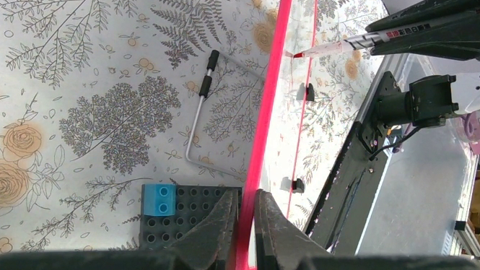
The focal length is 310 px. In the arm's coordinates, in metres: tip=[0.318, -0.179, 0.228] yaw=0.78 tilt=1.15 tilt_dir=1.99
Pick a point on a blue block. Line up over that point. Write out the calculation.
Blue block: at (157, 193)
Spot straight below the gripper: (123, 202)
Offset right in the picture: about 0.026 m
Offset up in the picture: about 0.009 m
Picture right, in the arm's axes = (cos(yaw), sin(yaw)) = (cos(0.78), sin(0.78)) = (0.711, 0.703)
Picture up, in the arm's axes = (-sin(yaw), cos(yaw)) = (-0.703, 0.711)
Move = offset right * picture right + offset up * picture up = 0.026 * (0.711, 0.703) + 0.009 * (-0.703, 0.711) = (0.012, 0.025) m
New position = tip + move = (0.318, -0.179) + (0.012, 0.025) = (0.330, -0.154) m
Length of the move = sqrt(0.012^2 + 0.025^2) = 0.028 m
Lined up to begin with (within 0.02 m)? 0.028 >= 0.02, so no
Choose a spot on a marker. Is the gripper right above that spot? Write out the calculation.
Marker: at (361, 41)
Spot straight below the gripper: (123, 202)
Offset right in the picture: about 0.096 m
Offset up in the picture: about 0.113 m
Picture right, in the arm's axes = (cos(yaw), sin(yaw)) = (cos(0.78), sin(0.78)) = (0.711, 0.703)
Picture up, in the arm's axes = (-sin(yaw), cos(yaw)) = (-0.703, 0.711)
Move = offset right * picture right + offset up * picture up = 0.096 * (0.711, 0.703) + 0.113 * (-0.703, 0.711) = (-0.011, 0.148) m
New position = tip + move = (0.318, -0.179) + (-0.011, 0.148) = (0.307, -0.031) m
Length of the move = sqrt((-0.011)^2 + 0.148^2) = 0.148 m
Lined up (within 0.02 m)? 0.148 >= 0.02, so no
